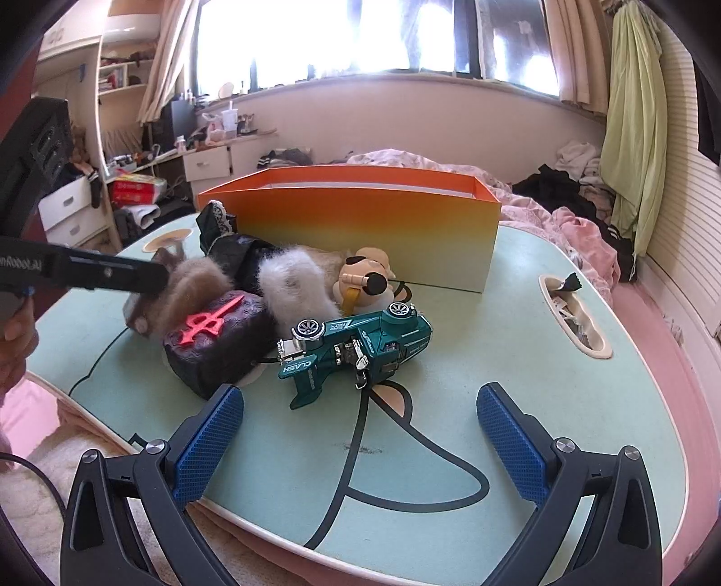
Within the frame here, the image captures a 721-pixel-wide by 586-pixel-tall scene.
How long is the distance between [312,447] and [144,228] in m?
1.66

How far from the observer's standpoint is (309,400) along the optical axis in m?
0.12

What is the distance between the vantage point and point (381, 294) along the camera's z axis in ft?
0.49

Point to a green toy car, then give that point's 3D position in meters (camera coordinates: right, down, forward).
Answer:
(361, 343), at (0.000, 0.015, 0.116)

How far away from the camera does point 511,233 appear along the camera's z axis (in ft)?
1.00

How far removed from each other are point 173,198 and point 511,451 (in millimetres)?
1954

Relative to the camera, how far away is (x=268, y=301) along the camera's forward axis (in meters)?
0.13

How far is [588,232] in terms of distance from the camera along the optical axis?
479 millimetres

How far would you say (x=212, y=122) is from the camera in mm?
1310

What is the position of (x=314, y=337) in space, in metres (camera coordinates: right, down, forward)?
(-0.018, 0.012, 0.110)

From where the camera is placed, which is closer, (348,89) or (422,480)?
(422,480)

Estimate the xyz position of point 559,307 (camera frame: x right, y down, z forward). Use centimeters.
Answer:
(15.6, 0.0, 17.7)

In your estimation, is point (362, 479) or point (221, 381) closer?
point (362, 479)

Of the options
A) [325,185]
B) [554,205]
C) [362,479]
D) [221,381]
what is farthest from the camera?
[554,205]

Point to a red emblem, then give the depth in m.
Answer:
(204, 324), 0.118 m

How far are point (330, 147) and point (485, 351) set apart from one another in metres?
1.52

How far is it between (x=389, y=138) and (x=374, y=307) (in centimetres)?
138.8

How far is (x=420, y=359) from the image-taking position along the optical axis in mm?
139

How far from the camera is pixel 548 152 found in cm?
95.6
